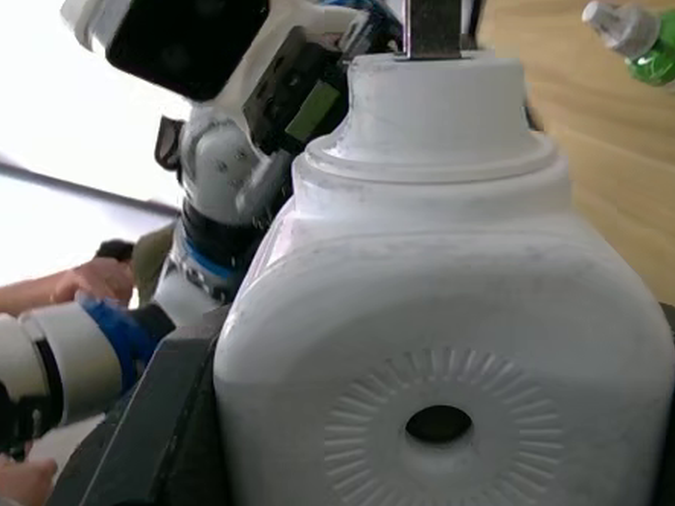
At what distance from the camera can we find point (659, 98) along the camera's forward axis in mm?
353

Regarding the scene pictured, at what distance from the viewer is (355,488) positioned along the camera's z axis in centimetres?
7.6

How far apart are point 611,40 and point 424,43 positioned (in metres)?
0.299

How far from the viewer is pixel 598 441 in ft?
0.230

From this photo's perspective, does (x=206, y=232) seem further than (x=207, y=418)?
Yes

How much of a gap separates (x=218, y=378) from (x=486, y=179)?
4.0 centimetres

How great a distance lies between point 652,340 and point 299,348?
4.1cm

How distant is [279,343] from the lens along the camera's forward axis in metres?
0.068

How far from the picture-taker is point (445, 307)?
65mm

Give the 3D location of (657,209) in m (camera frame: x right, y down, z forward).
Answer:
(0.186, -0.025, 0.332)

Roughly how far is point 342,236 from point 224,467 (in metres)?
0.035

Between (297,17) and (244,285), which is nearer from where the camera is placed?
(244,285)

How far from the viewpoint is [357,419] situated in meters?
0.072

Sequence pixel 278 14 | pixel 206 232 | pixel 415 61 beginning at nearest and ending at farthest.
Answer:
pixel 415 61, pixel 278 14, pixel 206 232

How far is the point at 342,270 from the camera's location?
6.6cm

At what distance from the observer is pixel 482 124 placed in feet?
0.229

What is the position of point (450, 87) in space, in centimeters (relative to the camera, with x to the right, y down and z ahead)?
(1.3, -1.9, 6.8)

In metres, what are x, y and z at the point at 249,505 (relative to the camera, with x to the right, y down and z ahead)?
(-0.011, 0.033, 0.078)

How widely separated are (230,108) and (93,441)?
13.3 centimetres

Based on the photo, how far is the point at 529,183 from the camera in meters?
0.070

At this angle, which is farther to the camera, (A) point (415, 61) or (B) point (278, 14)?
(B) point (278, 14)

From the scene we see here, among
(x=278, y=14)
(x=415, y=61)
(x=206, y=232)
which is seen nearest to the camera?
(x=415, y=61)
